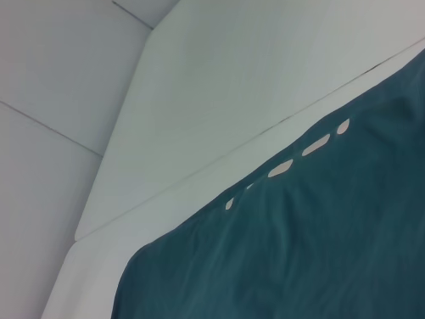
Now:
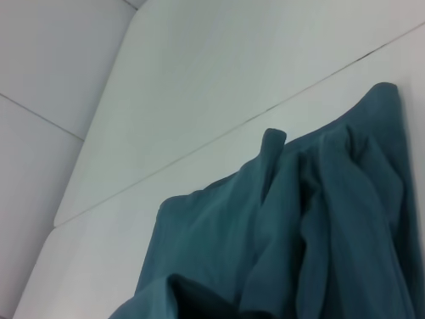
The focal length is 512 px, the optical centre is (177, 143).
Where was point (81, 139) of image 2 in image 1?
[100, 156]
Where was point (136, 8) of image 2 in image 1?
[151, 27]
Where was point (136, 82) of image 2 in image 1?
[152, 99]
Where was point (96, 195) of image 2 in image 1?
[116, 209]
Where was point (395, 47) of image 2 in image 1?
[400, 60]
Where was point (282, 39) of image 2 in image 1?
[292, 54]
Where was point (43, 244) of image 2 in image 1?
[66, 259]
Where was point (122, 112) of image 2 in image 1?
[140, 128]
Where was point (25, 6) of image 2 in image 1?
[45, 29]
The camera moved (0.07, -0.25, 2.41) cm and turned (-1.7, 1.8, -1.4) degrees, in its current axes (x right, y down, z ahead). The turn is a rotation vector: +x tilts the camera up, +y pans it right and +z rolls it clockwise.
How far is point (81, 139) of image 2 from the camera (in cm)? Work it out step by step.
Match in image 1: (100, 156)
Lens distortion: small
With the camera's turn undone = (100, 156) rotated by (1.7, -1.8, 1.4) degrees = (83, 139)
Parallax in x = 83 - 81 = 2 px, too small to triangulate
Depth ≈ 109.4 cm
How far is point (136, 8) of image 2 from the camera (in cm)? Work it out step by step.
Match in image 1: (151, 27)
Lens distortion: small
With the camera's turn undone = (151, 27) rotated by (1.7, -1.8, 1.4) degrees = (138, 10)
Parallax in x = 138 - 136 = 2 px, too small to triangulate
Depth ≈ 126.3 cm
